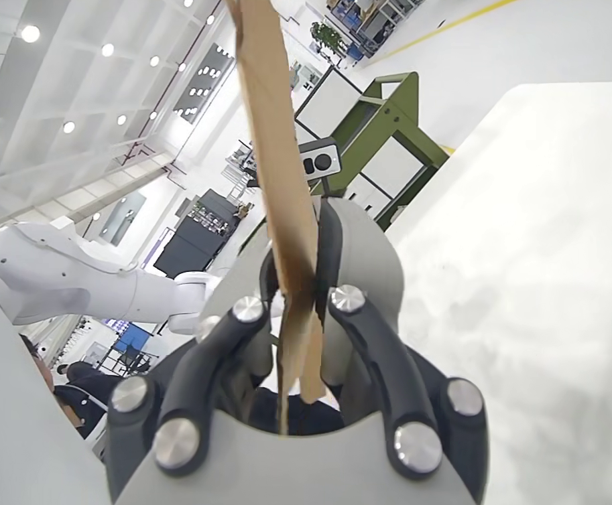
Which of the spot at (x=587, y=35) and the spot at (x=222, y=89) is at the greater distance from the camera?
=> The spot at (x=222, y=89)
Is the spot at (x=529, y=190) more remote from the camera than the spot at (x=204, y=82)? Answer yes or no.
=> No
Say which is nearer to the lens: the spot at (x=92, y=190) or the spot at (x=373, y=298).
=> The spot at (x=373, y=298)
